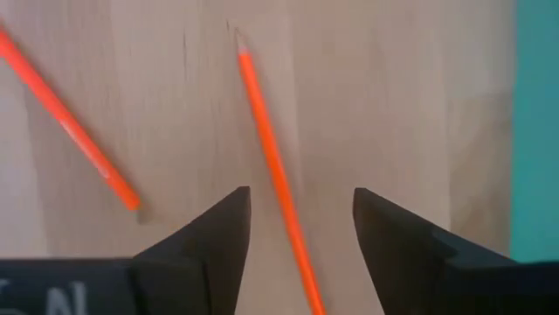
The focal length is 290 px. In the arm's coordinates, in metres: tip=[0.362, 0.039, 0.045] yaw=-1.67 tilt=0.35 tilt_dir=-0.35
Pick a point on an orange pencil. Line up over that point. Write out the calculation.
Orange pencil: pixel (274, 166)
Where the gripper would land: (288, 185)
Error right in the picture ≈ -0.008 m
Error up in the picture ≈ 0.011 m
Picture right, in the arm's axes = (cos(yaw), sin(yaw)) = (cos(-1.67), sin(-1.67)) = (-0.099, -0.995)
Picture up, in the arm's axes = (-sin(yaw), cos(yaw)) = (0.995, -0.099)
Move = error right · picture right + error up · picture up = -0.008 · (-0.099, -0.995) + 0.011 · (0.995, -0.099) = (0.012, 0.007) m
New position = tip + move = (0.362, 0.039) + (0.012, 0.007) = (0.374, 0.046) m
Distance to move = √(0.012² + 0.007²) = 0.014 m
Lined up before moving (within 0.02 m)? 0.014 < 0.02, so yes
